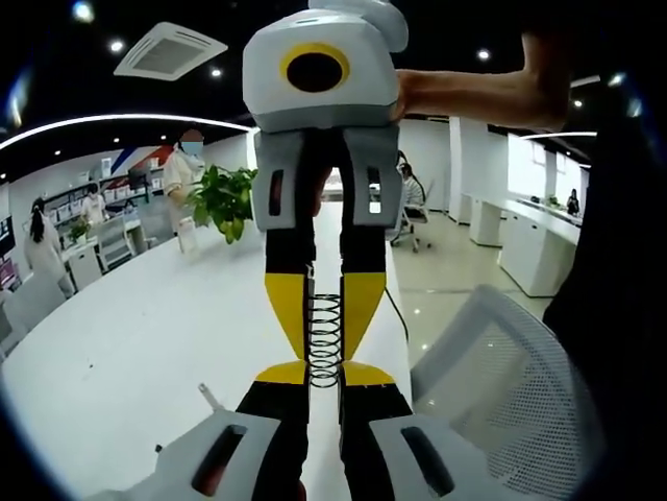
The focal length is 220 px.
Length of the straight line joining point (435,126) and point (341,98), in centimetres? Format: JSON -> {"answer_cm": 597.8}
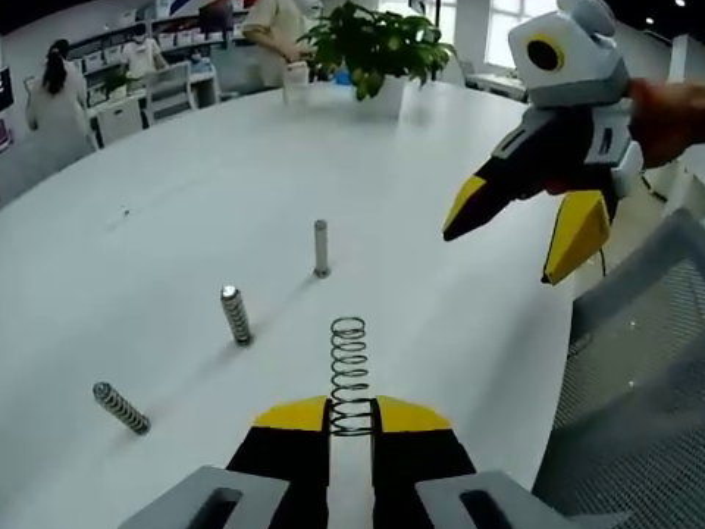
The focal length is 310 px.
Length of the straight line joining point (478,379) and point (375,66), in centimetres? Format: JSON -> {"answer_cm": 72.0}
